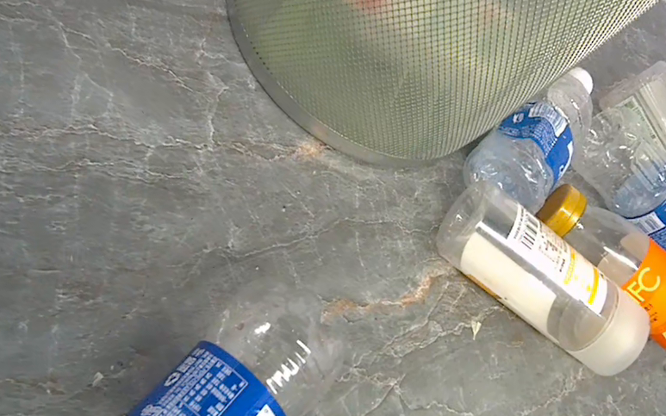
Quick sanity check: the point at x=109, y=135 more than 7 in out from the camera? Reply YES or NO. YES
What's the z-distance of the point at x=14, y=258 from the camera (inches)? The point at x=14, y=258 sits about 11.9 in away.
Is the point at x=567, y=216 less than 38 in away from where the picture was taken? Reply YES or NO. YES
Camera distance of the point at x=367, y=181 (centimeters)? Looks like 40.0 cm.
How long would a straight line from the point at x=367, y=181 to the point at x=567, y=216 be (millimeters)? roughly 152 mm
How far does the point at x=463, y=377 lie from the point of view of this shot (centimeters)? The camera is 37.2 cm from the point at x=463, y=377.
